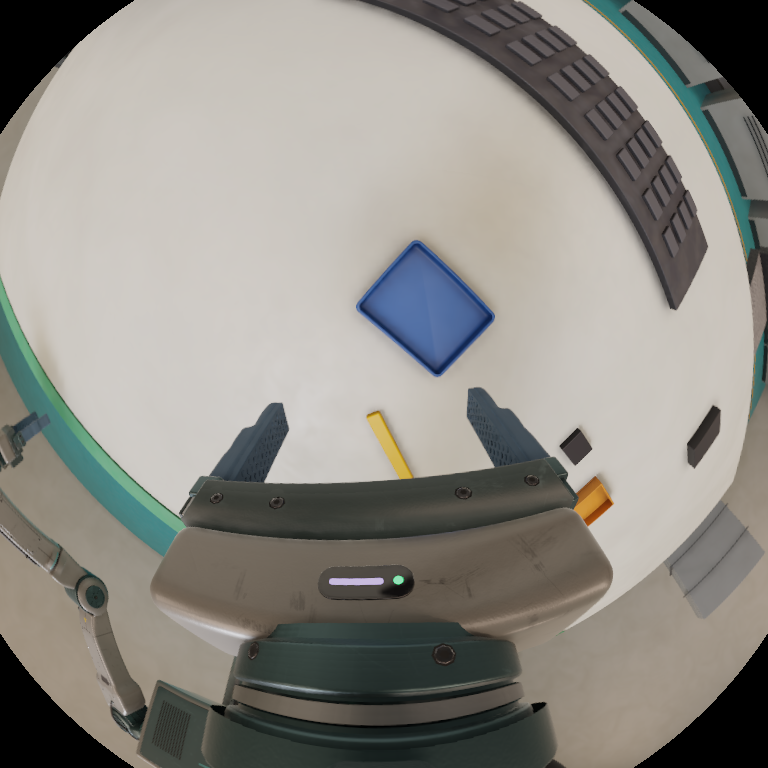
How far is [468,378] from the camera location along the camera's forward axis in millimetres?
265

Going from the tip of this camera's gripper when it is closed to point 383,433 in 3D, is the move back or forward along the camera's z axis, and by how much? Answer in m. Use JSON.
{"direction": "forward", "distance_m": 0.115}

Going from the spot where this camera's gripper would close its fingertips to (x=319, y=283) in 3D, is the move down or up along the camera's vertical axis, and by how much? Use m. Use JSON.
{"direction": "up", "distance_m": 0.105}

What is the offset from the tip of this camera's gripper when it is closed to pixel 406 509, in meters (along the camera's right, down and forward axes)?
(0.011, 0.016, -0.099)

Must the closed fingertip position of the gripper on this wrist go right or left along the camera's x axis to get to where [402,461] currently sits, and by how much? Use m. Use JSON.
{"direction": "right", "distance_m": 0.025}

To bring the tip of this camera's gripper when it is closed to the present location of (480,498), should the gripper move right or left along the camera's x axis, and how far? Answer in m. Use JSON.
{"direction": "right", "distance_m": 0.030}

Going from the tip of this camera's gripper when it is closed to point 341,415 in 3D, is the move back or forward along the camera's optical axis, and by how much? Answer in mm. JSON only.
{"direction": "forward", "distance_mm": 116}

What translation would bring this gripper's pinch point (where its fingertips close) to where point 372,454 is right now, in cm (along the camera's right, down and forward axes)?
(-0.8, 6.2, 13.5)

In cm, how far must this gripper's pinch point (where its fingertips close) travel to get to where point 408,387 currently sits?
11.0

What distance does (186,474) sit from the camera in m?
0.32

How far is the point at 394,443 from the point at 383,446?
0.01 metres

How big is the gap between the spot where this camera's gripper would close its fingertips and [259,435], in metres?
0.07

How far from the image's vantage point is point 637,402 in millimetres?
280

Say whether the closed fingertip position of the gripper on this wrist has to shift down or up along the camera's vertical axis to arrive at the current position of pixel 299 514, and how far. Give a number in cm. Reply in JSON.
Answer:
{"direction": "down", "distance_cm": 1.8}

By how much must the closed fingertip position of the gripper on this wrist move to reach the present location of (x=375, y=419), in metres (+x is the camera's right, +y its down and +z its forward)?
(-0.003, 0.020, 0.109)

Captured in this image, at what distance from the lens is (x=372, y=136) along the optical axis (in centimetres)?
17.6

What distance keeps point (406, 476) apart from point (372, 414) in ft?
0.29

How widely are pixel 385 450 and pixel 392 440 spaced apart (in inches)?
0.58

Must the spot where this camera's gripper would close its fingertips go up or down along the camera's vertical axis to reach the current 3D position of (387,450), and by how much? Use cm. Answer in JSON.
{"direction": "down", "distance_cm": 5.5}

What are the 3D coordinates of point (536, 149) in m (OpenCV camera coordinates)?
(0.151, -0.232, 0.172)
